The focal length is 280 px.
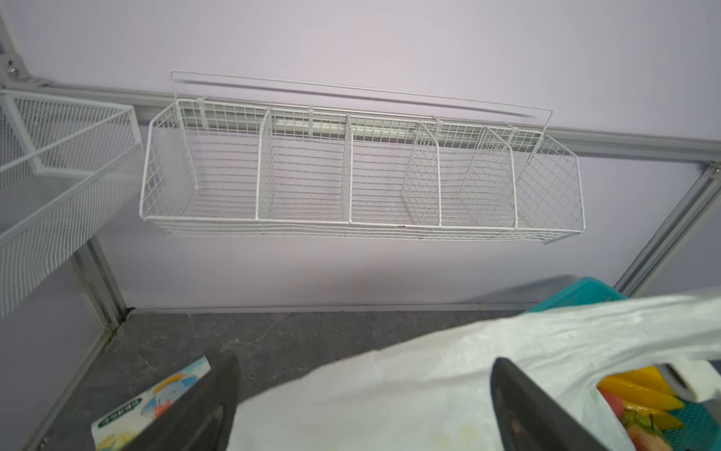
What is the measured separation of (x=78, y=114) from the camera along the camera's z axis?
1.140 feet

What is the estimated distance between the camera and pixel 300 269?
1.918 feet

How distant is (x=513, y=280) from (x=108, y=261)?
86.2 cm

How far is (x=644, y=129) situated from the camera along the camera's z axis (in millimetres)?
513

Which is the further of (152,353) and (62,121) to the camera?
(152,353)

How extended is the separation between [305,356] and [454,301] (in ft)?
1.248

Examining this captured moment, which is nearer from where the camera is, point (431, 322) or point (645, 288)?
point (431, 322)

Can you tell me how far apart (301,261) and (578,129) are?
55.5 cm

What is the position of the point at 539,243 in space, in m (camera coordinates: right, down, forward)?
(0.404, 0.037, 0.640)

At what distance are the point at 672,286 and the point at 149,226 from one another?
112.7 centimetres

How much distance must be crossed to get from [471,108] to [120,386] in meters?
0.696

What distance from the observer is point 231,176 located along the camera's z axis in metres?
0.453

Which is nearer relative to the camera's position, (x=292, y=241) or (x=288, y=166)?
(x=288, y=166)

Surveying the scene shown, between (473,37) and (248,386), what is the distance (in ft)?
2.021

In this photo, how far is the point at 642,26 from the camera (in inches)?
16.47

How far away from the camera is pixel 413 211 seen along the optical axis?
21.05 inches

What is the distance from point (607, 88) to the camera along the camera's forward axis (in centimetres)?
46.1

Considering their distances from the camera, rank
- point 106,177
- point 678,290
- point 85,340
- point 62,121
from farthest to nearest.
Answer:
point 678,290 > point 85,340 > point 62,121 > point 106,177

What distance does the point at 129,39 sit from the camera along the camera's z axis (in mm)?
342

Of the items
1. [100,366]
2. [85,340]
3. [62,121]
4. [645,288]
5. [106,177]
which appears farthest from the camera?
[645,288]

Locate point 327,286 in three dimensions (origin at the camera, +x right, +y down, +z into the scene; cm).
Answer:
(-7.2, 12.5, 61.7)

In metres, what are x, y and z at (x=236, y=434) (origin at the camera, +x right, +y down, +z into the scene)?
(-0.132, 0.207, 0.301)

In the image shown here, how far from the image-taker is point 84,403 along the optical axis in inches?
16.56
